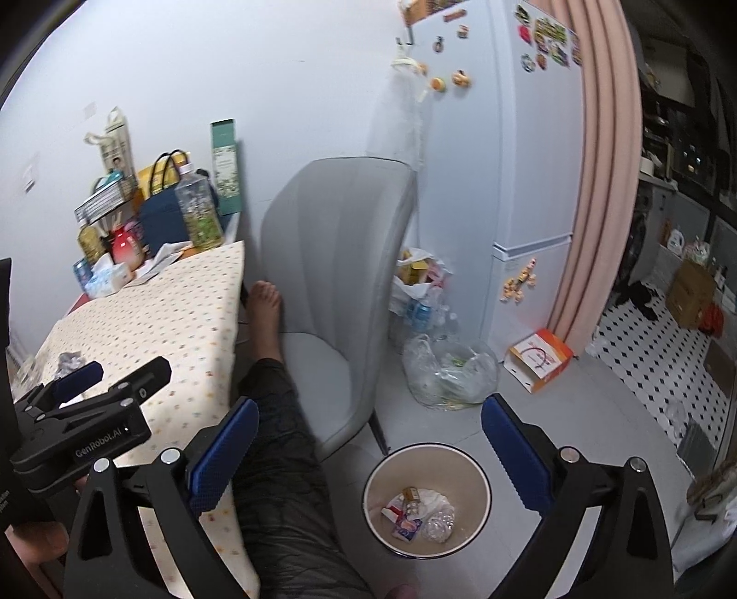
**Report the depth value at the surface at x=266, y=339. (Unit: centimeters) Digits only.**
64.9

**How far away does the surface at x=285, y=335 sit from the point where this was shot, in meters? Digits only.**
0.788

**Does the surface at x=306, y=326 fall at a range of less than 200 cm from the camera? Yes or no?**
Yes

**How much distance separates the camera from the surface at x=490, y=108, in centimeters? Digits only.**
59.0

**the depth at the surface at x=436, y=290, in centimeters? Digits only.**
111.6

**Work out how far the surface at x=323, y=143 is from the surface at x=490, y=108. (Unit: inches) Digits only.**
24.7

